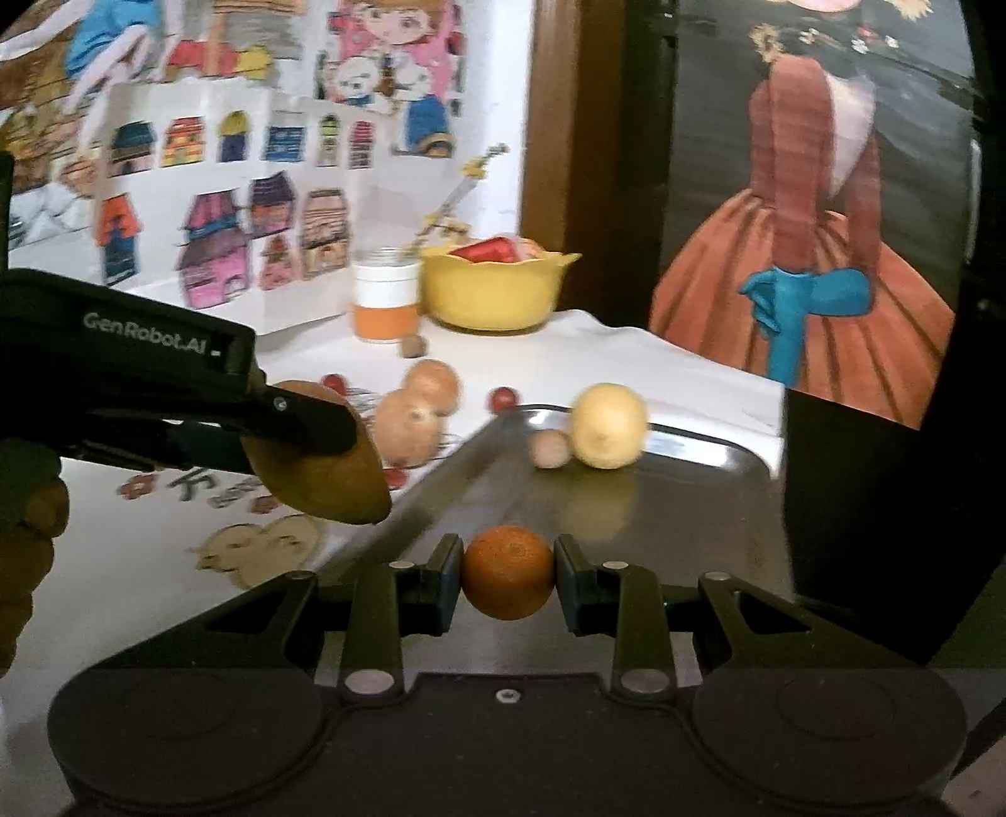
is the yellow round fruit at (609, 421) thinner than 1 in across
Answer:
no
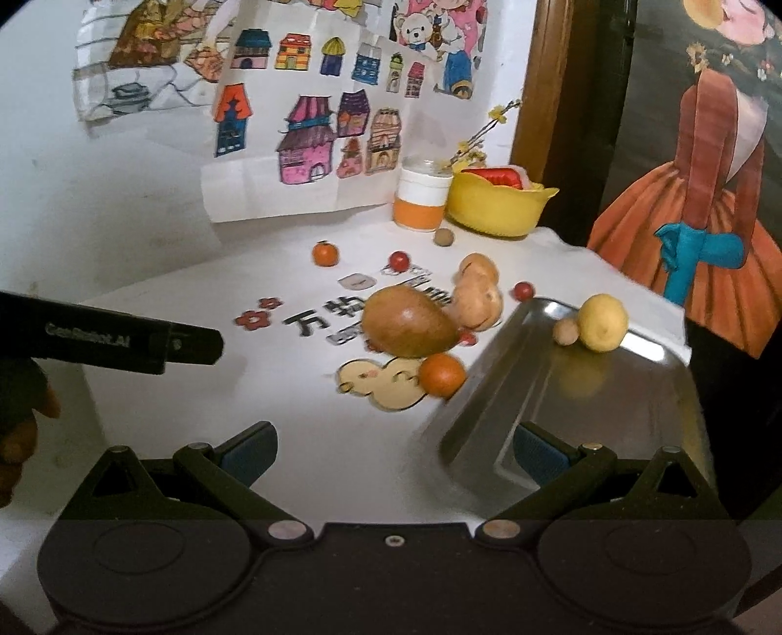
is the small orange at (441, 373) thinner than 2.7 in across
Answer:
yes
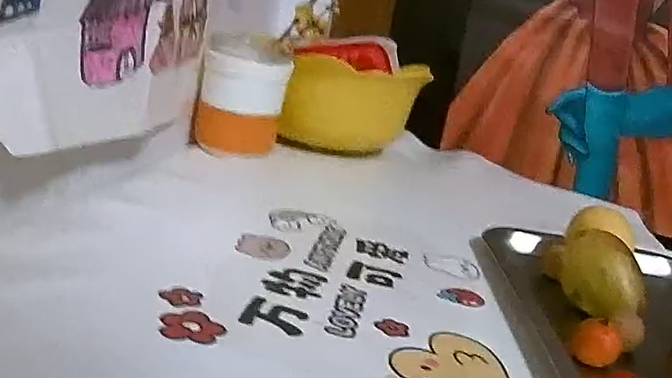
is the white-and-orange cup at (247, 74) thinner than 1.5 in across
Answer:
no
